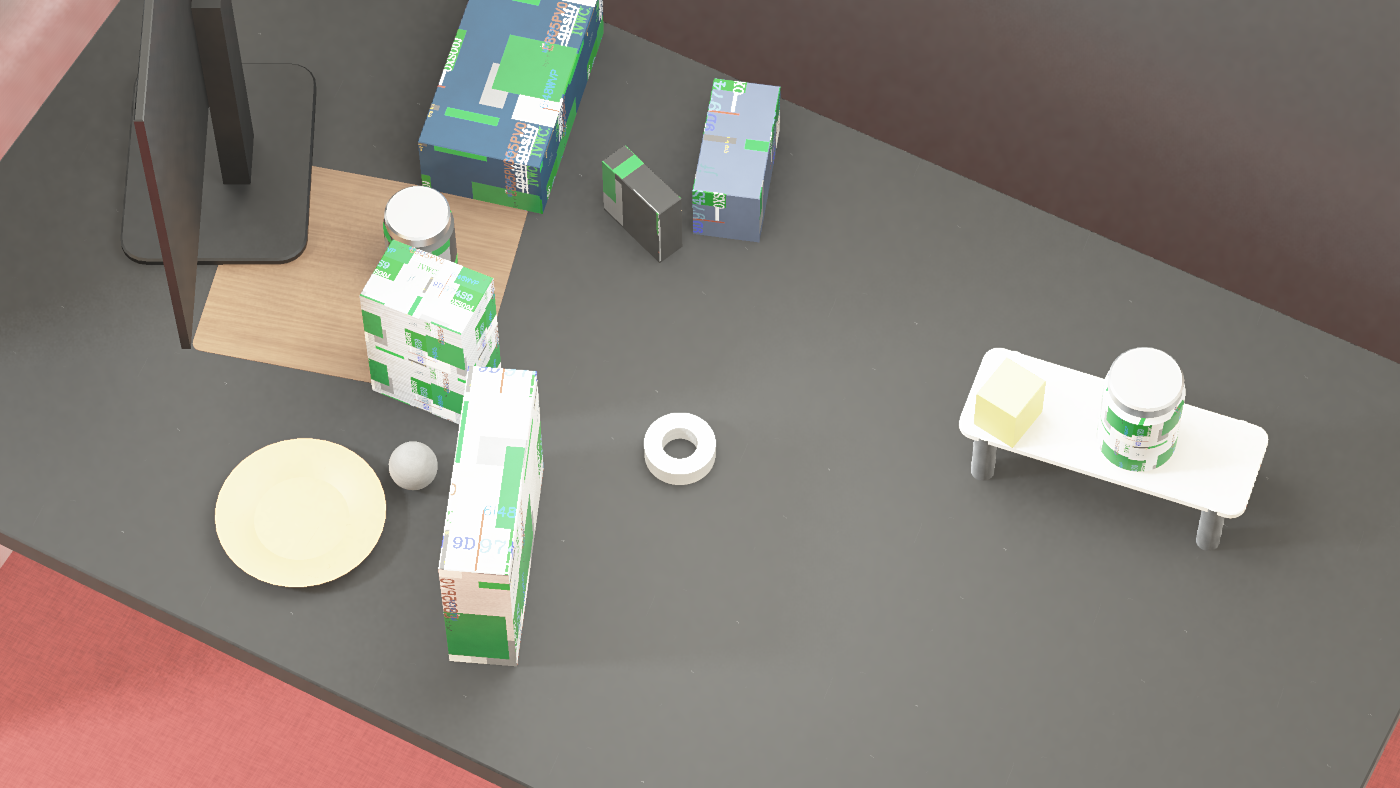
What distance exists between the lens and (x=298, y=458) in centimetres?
366.0

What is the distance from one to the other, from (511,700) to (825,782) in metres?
0.28

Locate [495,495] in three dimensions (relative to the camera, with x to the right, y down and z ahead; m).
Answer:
(-0.170, 0.084, 3.463)

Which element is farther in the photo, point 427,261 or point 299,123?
point 299,123

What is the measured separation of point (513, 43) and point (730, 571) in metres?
0.55

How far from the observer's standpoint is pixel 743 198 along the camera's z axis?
12.239 ft

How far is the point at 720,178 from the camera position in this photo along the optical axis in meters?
3.74

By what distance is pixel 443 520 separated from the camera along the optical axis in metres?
3.64

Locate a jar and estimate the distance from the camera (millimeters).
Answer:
[1141,409], 3493 millimeters

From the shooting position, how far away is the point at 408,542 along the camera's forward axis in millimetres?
3628

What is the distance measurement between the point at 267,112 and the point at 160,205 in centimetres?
47.3

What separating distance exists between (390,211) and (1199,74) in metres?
0.76

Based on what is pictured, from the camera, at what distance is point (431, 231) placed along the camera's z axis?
3.67 metres

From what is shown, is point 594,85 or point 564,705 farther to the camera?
point 594,85

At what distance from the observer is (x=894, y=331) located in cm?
373.8

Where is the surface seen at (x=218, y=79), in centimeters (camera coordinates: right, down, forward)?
(-42.5, -27.8, 367.1)

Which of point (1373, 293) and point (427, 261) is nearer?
point (427, 261)

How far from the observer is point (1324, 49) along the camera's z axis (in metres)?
3.70
